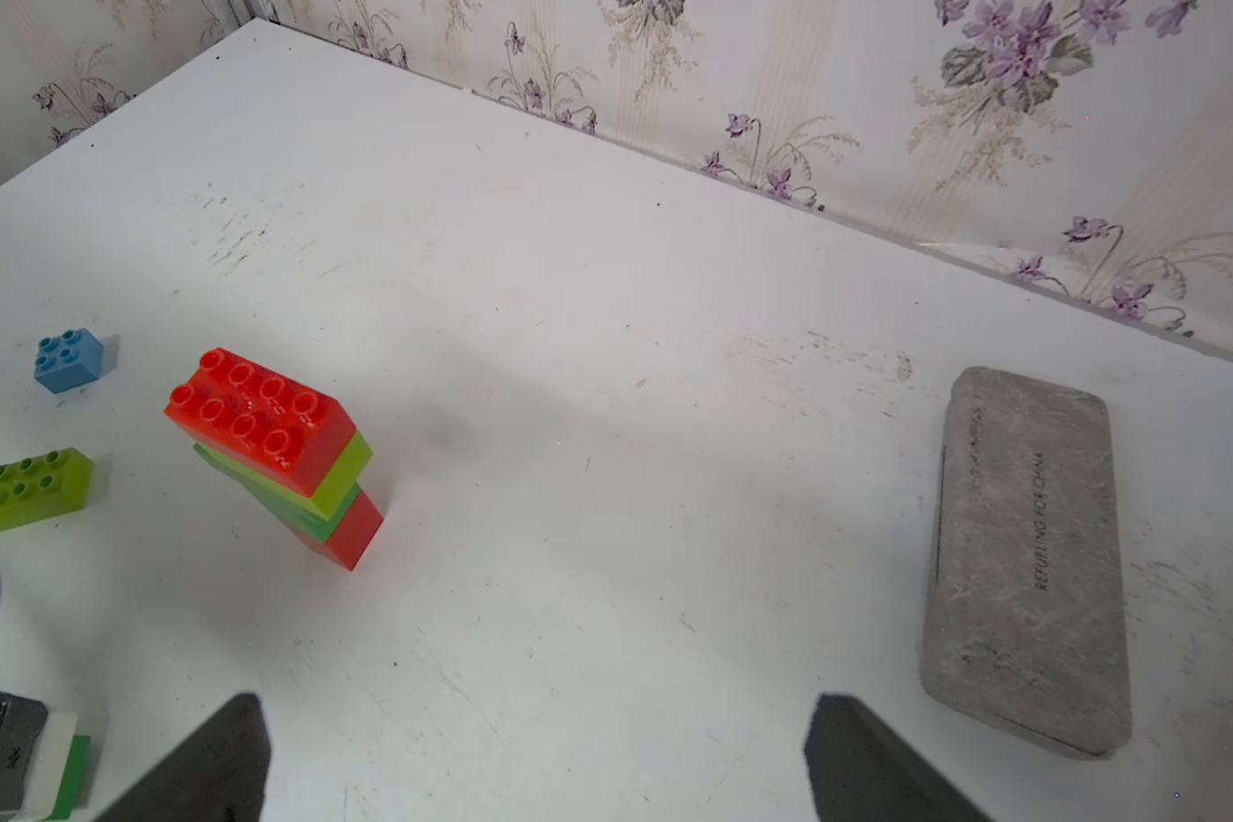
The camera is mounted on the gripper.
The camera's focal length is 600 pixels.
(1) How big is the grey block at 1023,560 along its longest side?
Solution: ~16.3 centimeters
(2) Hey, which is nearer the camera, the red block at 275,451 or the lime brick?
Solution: The red block
